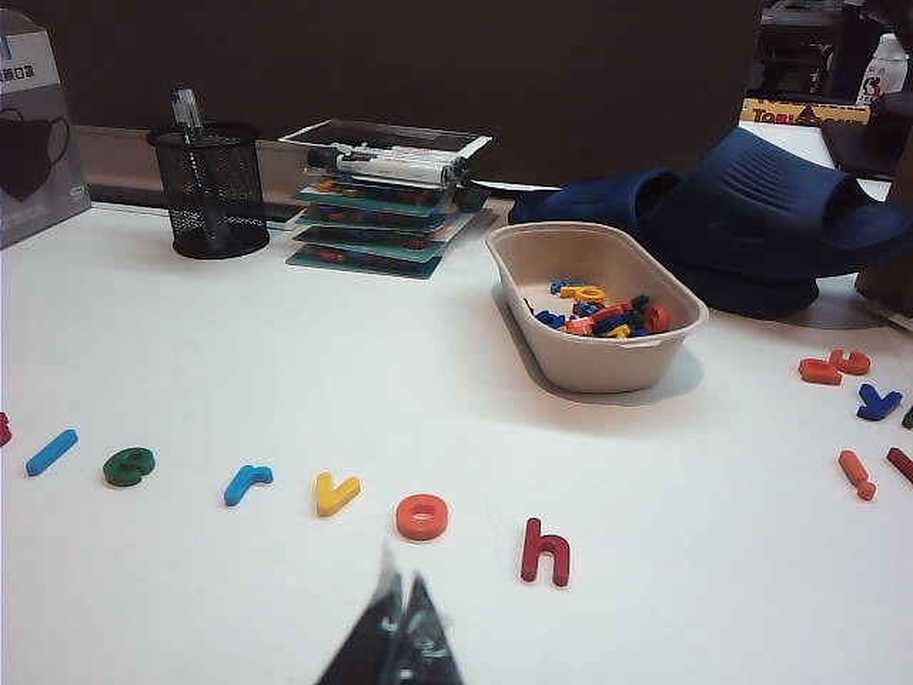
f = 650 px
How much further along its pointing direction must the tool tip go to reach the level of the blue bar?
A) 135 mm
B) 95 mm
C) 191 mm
C) 191 mm
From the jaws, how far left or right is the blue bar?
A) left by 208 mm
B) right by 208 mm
A) left by 208 mm
